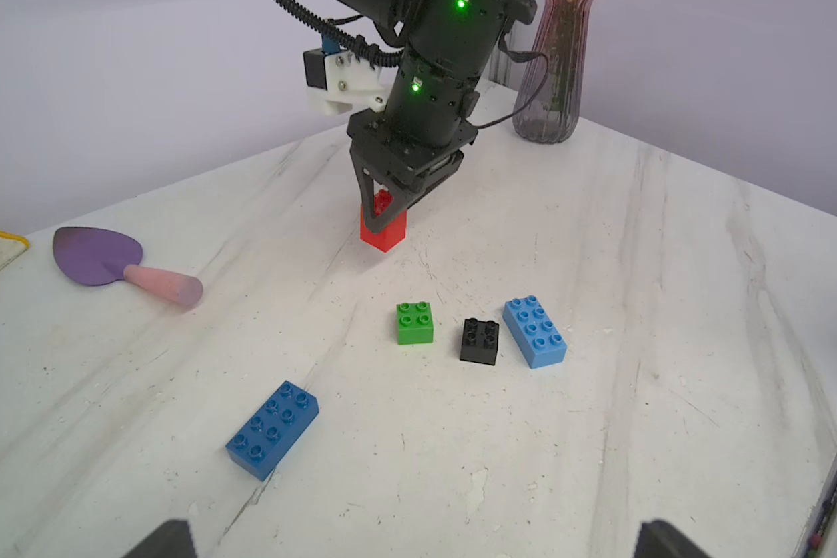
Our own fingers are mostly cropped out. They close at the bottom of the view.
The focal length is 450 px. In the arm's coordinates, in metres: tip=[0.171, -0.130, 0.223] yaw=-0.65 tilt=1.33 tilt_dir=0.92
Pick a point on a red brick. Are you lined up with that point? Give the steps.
Red brick: at (385, 238)
Where the gripper would land if lowered vertically: below the picture
Offset right in the picture ≈ -0.035 m
Offset up in the picture ≈ 0.320 m
Picture right, in the arm's axes = (cos(yaw), sin(yaw)) = (cos(-0.65), sin(-0.65)) = (0.796, -0.605)
Picture up, in the arm's axes = (-sin(yaw), cos(yaw)) = (0.605, 0.796)
Move = offset right * picture right + offset up * picture up = -0.035 * (0.796, -0.605) + 0.320 * (0.605, 0.796) = (0.166, 0.276) m
Target = tip + move = (0.171, -0.130) + (0.166, 0.276) = (0.337, 0.146) m
Length of the move = sqrt(0.166^2 + 0.276^2) = 0.322 m
Lined up (within 0.02 m)? 0.322 >= 0.02, so no
